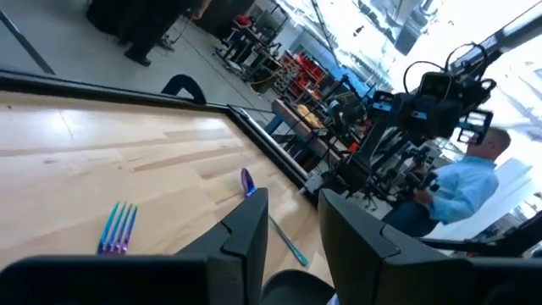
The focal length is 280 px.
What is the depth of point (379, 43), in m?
4.31
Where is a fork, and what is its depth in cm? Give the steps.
Pixel: (113, 245)
Edges: (105, 226), (130, 233)
Span in the image = sqrt((130 - 105)**2 + (233 - 226)**2) = 26 px
Physical span ~ 2.4 cm
Depth = focal length * physical span / span in the image = 280 * 2.4 / 26 = 25.8 cm
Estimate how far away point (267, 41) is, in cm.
494.4
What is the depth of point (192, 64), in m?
4.73
